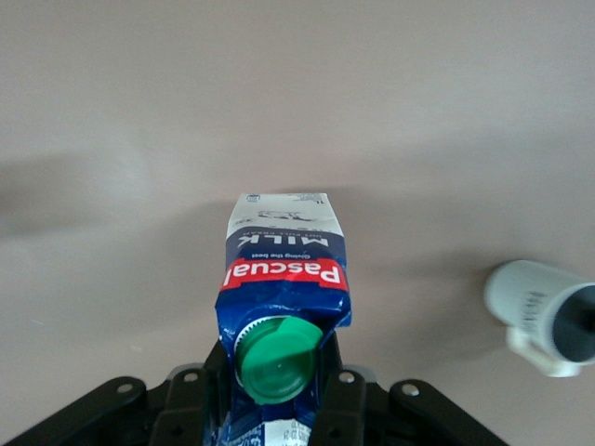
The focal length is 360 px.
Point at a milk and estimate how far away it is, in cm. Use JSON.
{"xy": [284, 269], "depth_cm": 14.7}
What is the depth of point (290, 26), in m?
0.357
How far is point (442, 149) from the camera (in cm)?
39.1
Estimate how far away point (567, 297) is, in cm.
33.1
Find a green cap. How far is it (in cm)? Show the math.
Location: (280, 359)
Endpoints: (265, 404), (284, 316)
Apparent span = √((284 − 265)² + (404 − 316)²) = 90 px
Actual span ≈ 3.2 cm
Depth = focal length × actual span / apparent span = 360 × 3.2 / 90 = 12.8 cm
